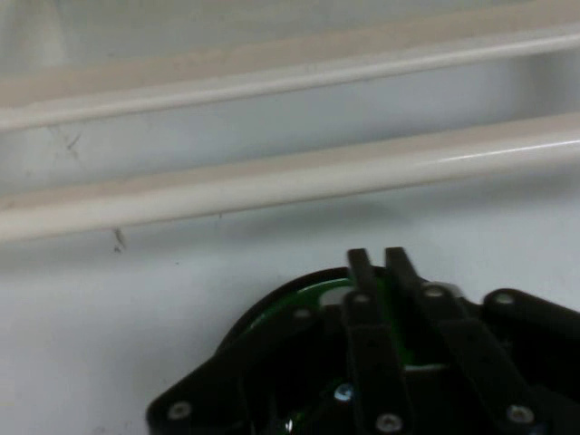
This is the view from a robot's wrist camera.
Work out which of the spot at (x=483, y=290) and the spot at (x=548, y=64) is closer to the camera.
spot at (x=483, y=290)

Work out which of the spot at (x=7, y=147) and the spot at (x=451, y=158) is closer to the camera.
spot at (x=451, y=158)

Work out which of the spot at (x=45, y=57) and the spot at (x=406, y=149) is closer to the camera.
spot at (x=406, y=149)

